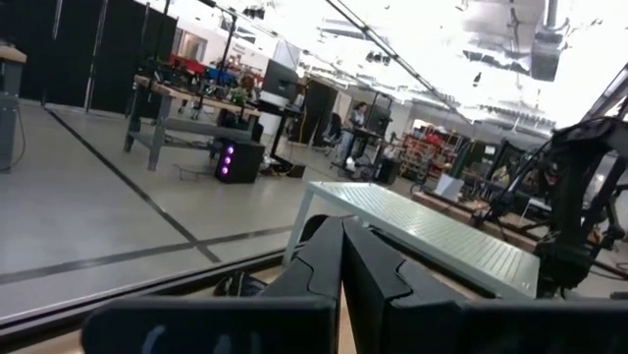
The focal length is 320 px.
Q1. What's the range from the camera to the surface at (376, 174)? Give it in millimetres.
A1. Approximately 5591 mm.

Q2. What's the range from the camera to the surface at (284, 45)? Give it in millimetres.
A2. Approximately 4976 mm.

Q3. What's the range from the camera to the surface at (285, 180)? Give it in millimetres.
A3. Approximately 4843 mm.

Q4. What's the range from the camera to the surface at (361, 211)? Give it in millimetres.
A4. Approximately 452 mm.

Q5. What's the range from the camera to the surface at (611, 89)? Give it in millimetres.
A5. Approximately 3736 mm.

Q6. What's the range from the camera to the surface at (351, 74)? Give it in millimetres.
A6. Approximately 5321 mm.

